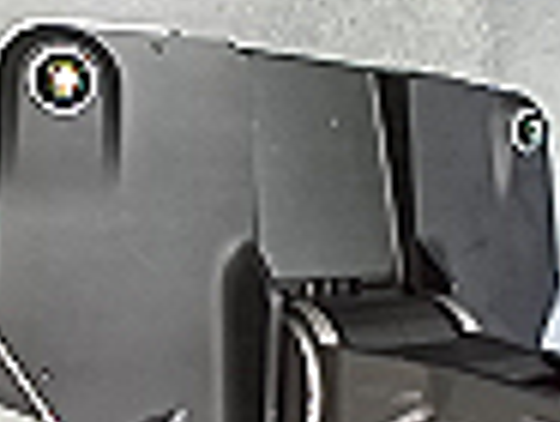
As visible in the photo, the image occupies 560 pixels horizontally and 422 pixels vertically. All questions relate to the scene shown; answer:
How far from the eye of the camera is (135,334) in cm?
44.1

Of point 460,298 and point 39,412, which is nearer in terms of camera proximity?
point 39,412

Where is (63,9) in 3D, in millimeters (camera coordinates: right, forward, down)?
(-288, 706, -268)

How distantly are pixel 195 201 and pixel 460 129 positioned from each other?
343mm

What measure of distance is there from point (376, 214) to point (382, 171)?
0.051 metres

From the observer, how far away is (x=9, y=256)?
1.345ft

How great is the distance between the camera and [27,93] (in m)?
0.416

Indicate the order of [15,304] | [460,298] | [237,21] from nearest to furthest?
[15,304], [460,298], [237,21]

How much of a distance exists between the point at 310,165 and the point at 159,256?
204 millimetres

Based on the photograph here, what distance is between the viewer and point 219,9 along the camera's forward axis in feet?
2.640

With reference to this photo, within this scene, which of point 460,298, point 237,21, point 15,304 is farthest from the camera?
point 237,21

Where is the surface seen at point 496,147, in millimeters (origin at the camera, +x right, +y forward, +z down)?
(261, 668, -77)

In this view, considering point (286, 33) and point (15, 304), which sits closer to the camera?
point (15, 304)

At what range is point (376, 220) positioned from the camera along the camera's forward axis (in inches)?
24.11

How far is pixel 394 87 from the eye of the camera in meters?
0.631

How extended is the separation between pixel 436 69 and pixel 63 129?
76.1 centimetres

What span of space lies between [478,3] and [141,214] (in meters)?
0.864

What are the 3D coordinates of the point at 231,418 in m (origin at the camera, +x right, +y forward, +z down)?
(-0.041, 0.461, 0.173)

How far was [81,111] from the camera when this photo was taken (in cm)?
43.4

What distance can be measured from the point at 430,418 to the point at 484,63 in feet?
2.875

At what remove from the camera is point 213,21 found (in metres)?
0.801

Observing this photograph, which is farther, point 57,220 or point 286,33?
point 286,33

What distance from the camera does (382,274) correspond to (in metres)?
0.602
